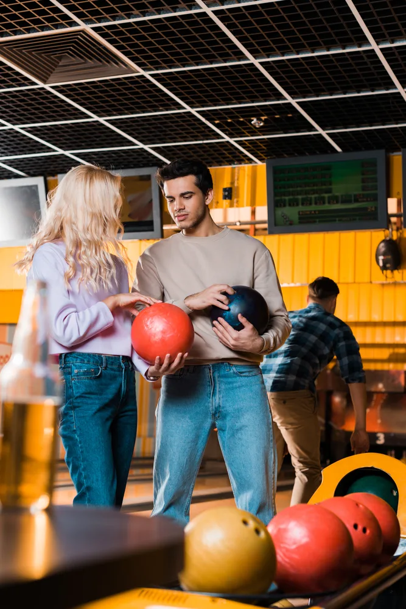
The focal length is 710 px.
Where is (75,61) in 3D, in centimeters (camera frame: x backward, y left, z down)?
(-462, 83, -157)

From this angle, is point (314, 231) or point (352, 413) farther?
point (352, 413)

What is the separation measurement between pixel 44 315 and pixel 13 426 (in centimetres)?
14

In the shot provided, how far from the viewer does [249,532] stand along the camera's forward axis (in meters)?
1.34

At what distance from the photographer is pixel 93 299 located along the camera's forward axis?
8.03ft

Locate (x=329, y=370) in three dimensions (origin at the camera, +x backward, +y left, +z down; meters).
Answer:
(-8.15, -1.44, 0.76)

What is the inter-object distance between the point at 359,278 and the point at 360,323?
1.33 meters

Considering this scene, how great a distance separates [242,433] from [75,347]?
718mm

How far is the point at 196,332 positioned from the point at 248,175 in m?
4.23

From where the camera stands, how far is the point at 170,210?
2.94 metres

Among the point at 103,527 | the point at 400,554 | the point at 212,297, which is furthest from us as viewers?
the point at 212,297

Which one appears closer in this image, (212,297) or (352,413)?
(212,297)

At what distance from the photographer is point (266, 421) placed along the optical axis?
268cm

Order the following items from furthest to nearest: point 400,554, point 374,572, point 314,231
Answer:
point 314,231, point 400,554, point 374,572

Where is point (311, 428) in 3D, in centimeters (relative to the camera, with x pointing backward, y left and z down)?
(-482, -73, 84)

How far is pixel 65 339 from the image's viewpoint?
89.8 inches

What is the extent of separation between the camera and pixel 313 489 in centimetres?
479

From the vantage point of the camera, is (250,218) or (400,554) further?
(250,218)

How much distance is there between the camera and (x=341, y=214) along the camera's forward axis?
19.1 ft

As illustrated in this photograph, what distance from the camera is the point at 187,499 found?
2.70 meters

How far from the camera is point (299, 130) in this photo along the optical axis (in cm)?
570

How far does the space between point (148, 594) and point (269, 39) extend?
3.52m

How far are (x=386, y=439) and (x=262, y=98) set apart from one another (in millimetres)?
3665
